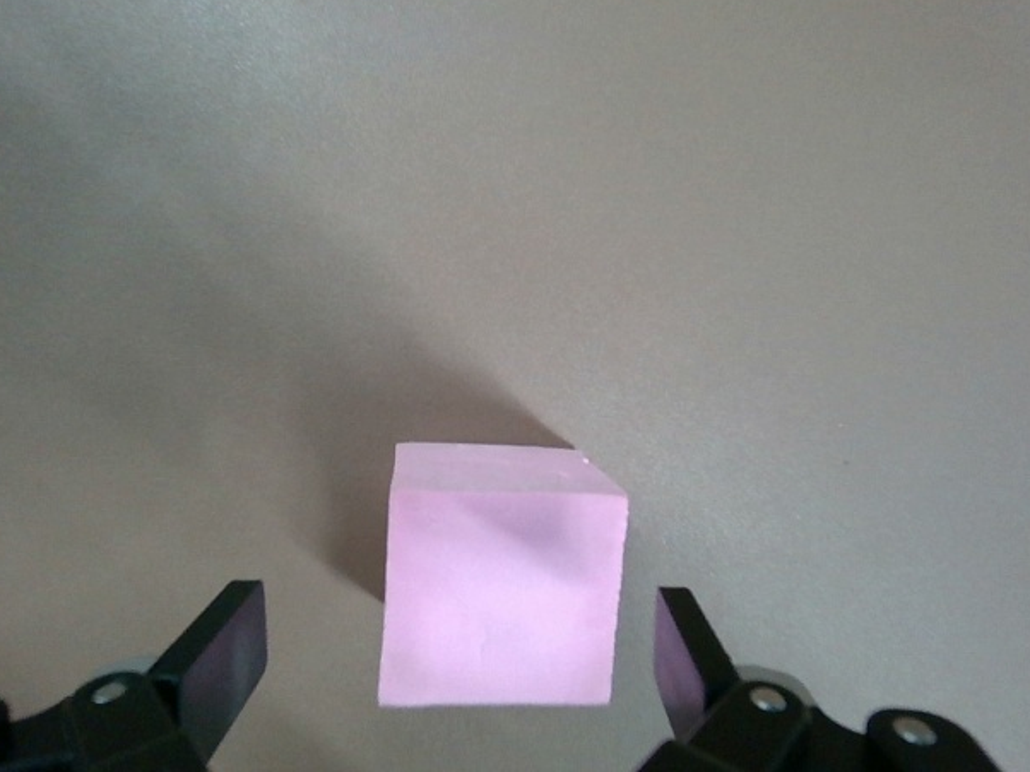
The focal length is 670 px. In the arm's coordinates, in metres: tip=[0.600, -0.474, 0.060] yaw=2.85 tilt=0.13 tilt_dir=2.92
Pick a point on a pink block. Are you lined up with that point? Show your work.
Pink block: at (507, 536)
Where the gripper would land: (460, 613)
Offset right in the picture ≈ 0.012 m
Offset up in the picture ≈ 0.019 m
Picture right, in the arm's axes = (cos(yaw), sin(yaw)) = (cos(2.85), sin(2.85)) = (-0.958, 0.287)
Picture up, in the arm's axes = (-sin(yaw), cos(yaw)) = (-0.287, -0.958)
Move = offset right · picture right + offset up · picture up = 0.012 · (-0.958, 0.287) + 0.019 · (-0.287, -0.958) = (-0.017, -0.015) m
Target = tip + move = (0.600, -0.474) + (-0.017, -0.015) = (0.583, -0.489) m
Distance to move = √((-0.017)² + (-0.015)²) = 0.023 m
Lined up (within 0.02 m)? 0.023 ≥ 0.02, so no
